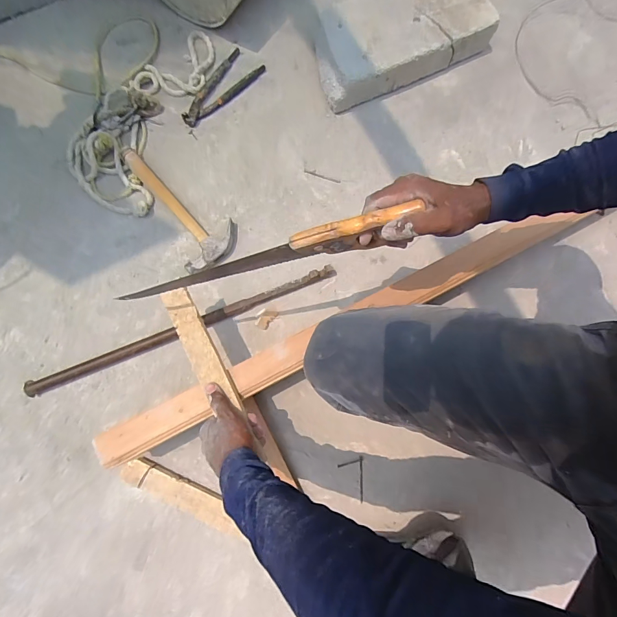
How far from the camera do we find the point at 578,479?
363mm

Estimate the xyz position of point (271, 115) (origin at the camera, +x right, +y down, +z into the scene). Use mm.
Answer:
(-80, -414, 774)

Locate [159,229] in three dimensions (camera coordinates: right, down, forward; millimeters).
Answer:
(-295, -156, 719)

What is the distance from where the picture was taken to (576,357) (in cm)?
39.5

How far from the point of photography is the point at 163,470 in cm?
62.0

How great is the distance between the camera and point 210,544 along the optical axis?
1.956ft

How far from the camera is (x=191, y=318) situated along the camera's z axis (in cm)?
55.1

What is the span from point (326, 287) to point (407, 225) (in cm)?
33.2

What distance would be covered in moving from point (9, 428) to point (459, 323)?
76.5cm

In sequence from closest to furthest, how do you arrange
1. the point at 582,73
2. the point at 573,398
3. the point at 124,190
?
the point at 573,398
the point at 124,190
the point at 582,73

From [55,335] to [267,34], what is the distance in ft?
2.595

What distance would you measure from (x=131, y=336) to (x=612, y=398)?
0.707m

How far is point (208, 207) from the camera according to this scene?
726mm

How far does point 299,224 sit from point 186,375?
0.366 metres

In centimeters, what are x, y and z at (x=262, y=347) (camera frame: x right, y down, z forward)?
(-8.6, 7.2, 67.9)

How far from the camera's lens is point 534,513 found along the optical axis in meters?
0.621

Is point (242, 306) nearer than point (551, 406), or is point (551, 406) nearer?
point (551, 406)

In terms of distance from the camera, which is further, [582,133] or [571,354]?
[582,133]

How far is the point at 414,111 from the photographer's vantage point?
786 millimetres

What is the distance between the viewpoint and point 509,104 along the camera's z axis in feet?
2.610

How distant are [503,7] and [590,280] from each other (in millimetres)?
642

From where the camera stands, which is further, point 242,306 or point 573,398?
point 242,306

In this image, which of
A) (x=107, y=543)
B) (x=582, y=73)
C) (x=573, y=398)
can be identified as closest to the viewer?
(x=573, y=398)
